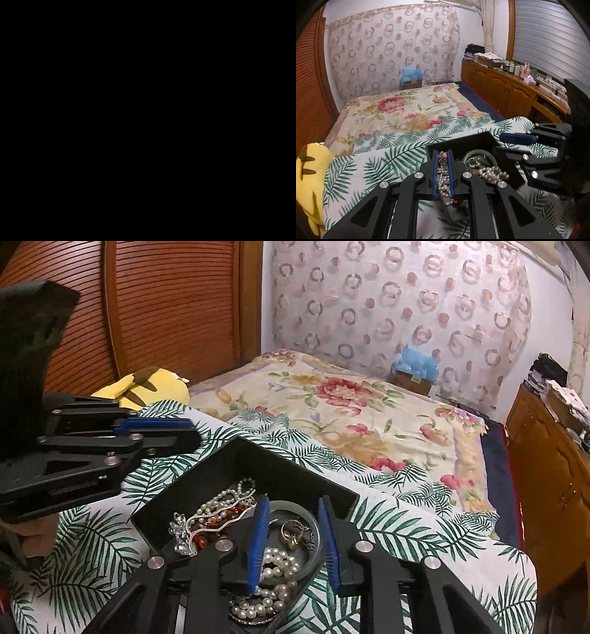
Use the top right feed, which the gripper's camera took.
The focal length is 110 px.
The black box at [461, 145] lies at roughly 8 inches from the camera.
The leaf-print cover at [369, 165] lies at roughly 8 inches from the camera.
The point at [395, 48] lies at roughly 54 inches from the camera.
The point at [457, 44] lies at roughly 66 inches from the camera.
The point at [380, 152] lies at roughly 9 inches from the camera.
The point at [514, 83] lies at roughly 44 inches from the camera.
